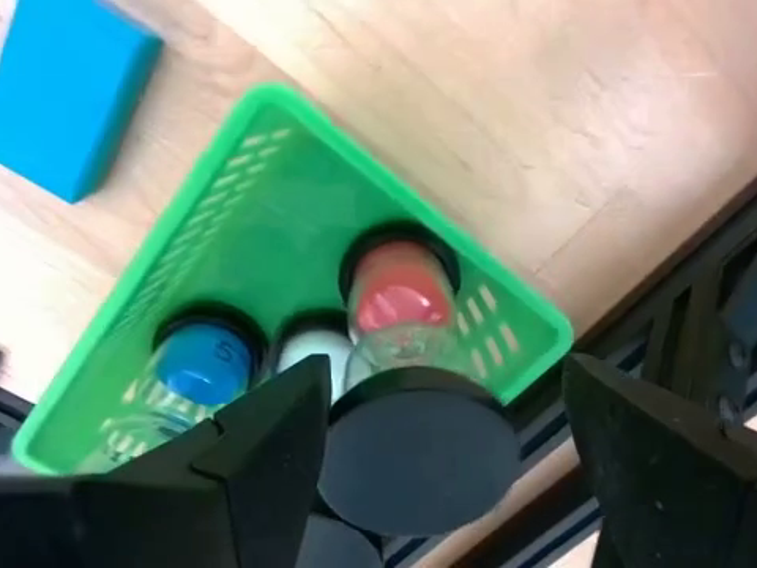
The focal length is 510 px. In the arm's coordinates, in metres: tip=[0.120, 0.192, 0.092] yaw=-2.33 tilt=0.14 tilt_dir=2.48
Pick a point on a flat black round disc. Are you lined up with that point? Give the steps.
Flat black round disc: pixel (413, 452)
Spot straight below the gripper: (445, 374)
Error right in the image ≈ -0.007 m
Error up in the image ≈ -0.009 m
Image right, in the arm's axes = (cos(yaw), sin(yaw)) = (cos(-2.33), sin(-2.33)) = (-0.688, -0.725)
Image up, in the arm's axes = (-sin(yaw), cos(yaw)) = (0.725, -0.688)
Move = error right × image right + error up × image up = -0.007 × (-0.688, -0.725) + (-0.009) × (0.725, -0.688) = (-0.002, 0.011) m
Target = tip + move = (0.120, 0.192) + (-0.002, 0.011) = (0.118, 0.203) m
Length of the move = √((-0.002)² + 0.011²) = 0.011 m
Lined up (within 0.02 m)? 0.011 < 0.02, so yes
